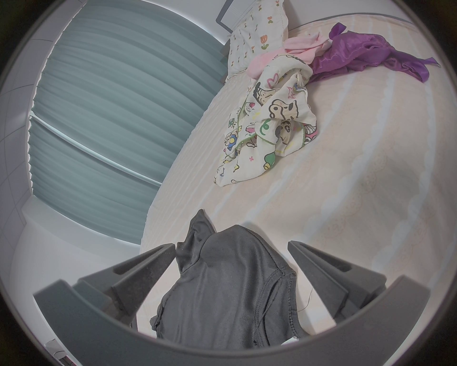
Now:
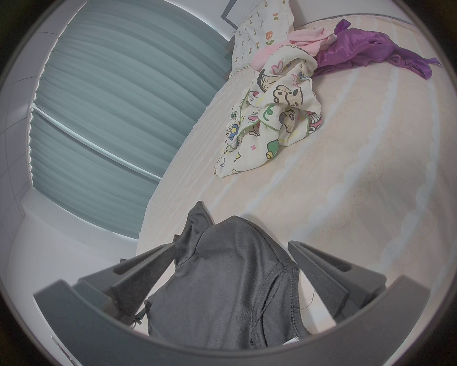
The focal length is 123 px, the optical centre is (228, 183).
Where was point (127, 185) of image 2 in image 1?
[128, 191]
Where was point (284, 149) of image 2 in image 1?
[280, 160]
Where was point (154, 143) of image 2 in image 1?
[153, 148]
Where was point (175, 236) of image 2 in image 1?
[178, 243]
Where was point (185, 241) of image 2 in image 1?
[188, 248]
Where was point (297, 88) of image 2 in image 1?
[292, 102]
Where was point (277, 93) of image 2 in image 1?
[273, 108]
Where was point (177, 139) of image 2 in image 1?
[175, 144]
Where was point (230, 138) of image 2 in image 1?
[229, 148]
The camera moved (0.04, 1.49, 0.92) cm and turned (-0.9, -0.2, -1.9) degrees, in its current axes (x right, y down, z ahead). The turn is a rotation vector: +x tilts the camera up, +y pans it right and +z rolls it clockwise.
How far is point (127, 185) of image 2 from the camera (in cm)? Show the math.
Same point in image 1: (128, 191)
Lens distortion: too large to triangulate
Depth ≈ 139.7 cm
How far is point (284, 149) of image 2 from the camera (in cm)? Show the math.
Same point in image 1: (280, 160)
Lens distortion: small
Without the rotation = (280, 160) rotated by (0.9, 0.2, 1.9) degrees = (281, 160)
Parallax in y = 160 - 149 = 11 px
Pixels from centre = 160 - 183 = -23 px
Depth = (focal length × move down - pixels from centre × move ahead) / parallax = (123 × 1.49 - (-23) × 0.92) / 11 = (183.27 - (-21.16)) / 11 = 204.43 / 11 = 18.6 cm
